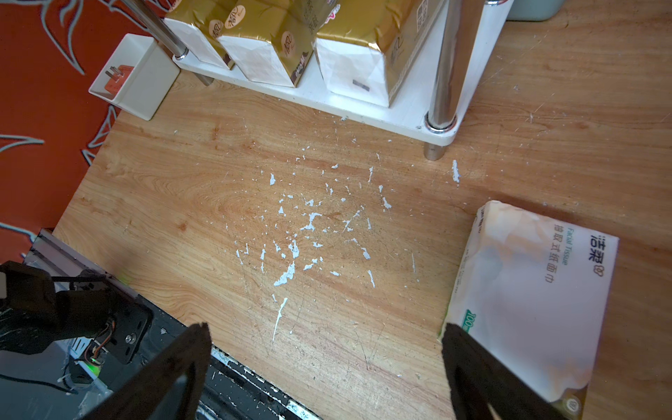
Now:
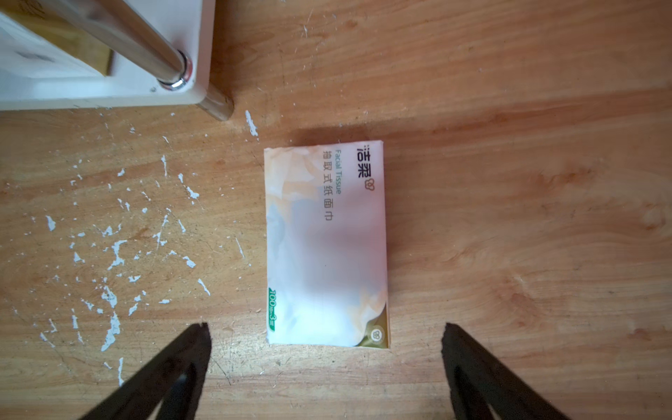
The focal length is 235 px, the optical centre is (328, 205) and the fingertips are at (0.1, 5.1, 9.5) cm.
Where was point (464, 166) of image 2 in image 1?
out of view
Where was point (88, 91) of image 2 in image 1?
[368, 112]
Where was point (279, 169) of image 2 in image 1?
[506, 221]
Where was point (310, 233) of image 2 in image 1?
[526, 285]
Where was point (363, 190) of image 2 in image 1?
[591, 272]
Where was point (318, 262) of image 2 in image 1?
[528, 312]
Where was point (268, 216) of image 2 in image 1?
[481, 253]
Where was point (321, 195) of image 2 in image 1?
[545, 258]
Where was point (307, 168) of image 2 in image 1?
[536, 231]
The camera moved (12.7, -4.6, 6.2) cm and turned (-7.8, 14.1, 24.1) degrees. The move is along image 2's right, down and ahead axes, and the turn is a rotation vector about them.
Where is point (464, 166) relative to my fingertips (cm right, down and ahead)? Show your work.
In image 1: out of view, so can't triangulate
Depth ≈ 20.9 cm
Right of the camera ≈ 12.1 cm
Down from the camera ≈ -3.2 cm
Offset = (right, down, depth) - fingertips = (12.1, -3.2, 20.9) - (0.1, 5.1, 9.5) = (12.0, -8.3, 11.4) cm
Between the fingers? no
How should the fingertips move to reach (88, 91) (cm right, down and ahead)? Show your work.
In image 1: (368, 112)
Lens distortion: small
Without the rotation = (368, 112) rotated by (7.8, -14.1, -24.1) degrees = (260, 76)
Disparity in x = 260 - 88 = 172 px
Pixels from centre = 260 - 328 = -68 px
Depth = (focal length * move right - pixels from centre * move ahead) / disparity = (235 * 12.7 - (-68) * 6.2) / 172 = (2984.5 - (-421.6)) / 172 = 3406.1 / 172 = 19.8 cm
Right of the camera ≈ -20.3 cm
Down from the camera ≈ -8.9 cm
Offset = (right, down, depth) - fingertips = (-20.3, -8.9, 19.8) - (0.1, 5.1, 9.5) = (-20.4, -14.0, 10.3) cm
Between the fingers? no
